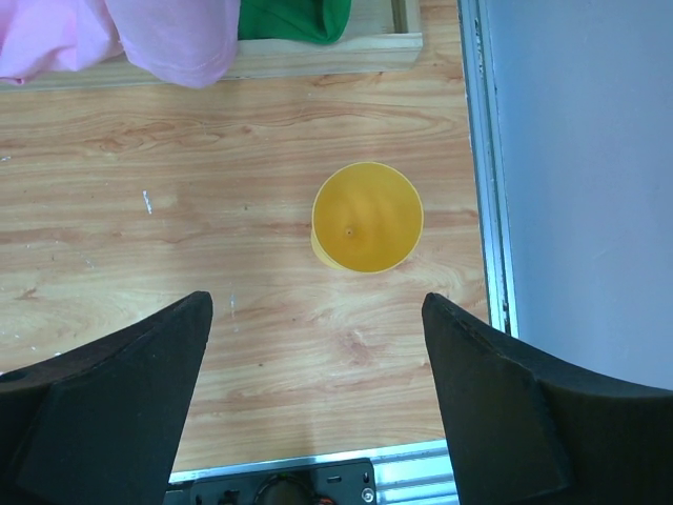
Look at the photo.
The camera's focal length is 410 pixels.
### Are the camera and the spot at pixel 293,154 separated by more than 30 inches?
no

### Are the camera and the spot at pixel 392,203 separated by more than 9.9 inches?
yes

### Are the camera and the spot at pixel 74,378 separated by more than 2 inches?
yes

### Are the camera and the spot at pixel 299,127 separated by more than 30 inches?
no

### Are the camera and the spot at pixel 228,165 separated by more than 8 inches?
yes

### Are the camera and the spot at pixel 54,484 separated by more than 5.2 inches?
no

